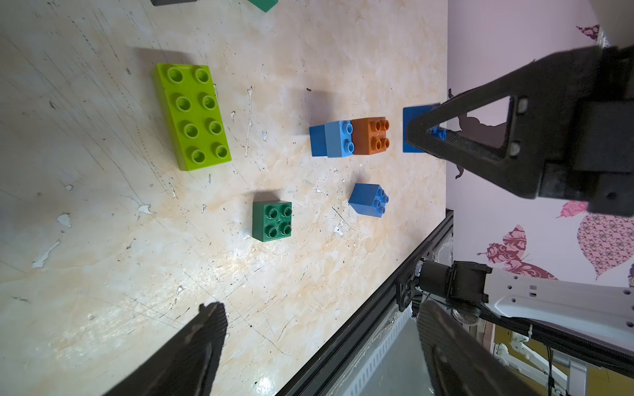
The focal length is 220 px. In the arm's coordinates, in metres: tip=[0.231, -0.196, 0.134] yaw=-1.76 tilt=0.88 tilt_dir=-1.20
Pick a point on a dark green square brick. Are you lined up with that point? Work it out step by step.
Dark green square brick: at (272, 221)
Spot straight below the gripper: (211, 251)
Offset right in the image ≈ 0.045 m
Offset up in the image ≈ 0.020 m
Image right, in the arm's axes = (cos(yaw), sin(yaw)) = (cos(-1.76), sin(-1.76)) = (-0.188, -0.982)
Image up, in the arm's axes = (-sin(yaw), cos(yaw)) = (0.982, -0.188)
Move = offset right × image right + offset up × image up = 0.045 × (-0.188, -0.982) + 0.020 × (0.982, -0.188) = (0.011, -0.048) m
Goal = tip + move = (0.231, -0.196) + (0.011, -0.048) = (0.242, -0.244) m
Length of the move = √(0.011² + (-0.048)²) = 0.049 m
Lined up (within 0.02 m)? 0.049 ≥ 0.02, so no
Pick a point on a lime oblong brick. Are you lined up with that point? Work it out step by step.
Lime oblong brick: at (192, 116)
Spot straight below the gripper: (211, 251)
Offset right in the image ≈ -0.018 m
Offset up in the image ≈ 0.095 m
Image right, in the arm's axes = (cos(yaw), sin(yaw)) = (cos(-1.76), sin(-1.76)) = (-0.188, -0.982)
Image up, in the arm's axes = (-sin(yaw), cos(yaw)) = (0.982, -0.188)
Move = offset right × image right + offset up × image up = -0.018 × (-0.188, -0.982) + 0.095 × (0.982, -0.188) = (0.097, 0.000) m
Goal = tip + move = (0.231, -0.196) + (0.097, 0.000) = (0.328, -0.196) m
Length of the move = √(0.097² + 0.000²) = 0.097 m
Lined up (within 0.02 m)? 0.097 ≥ 0.02, so no
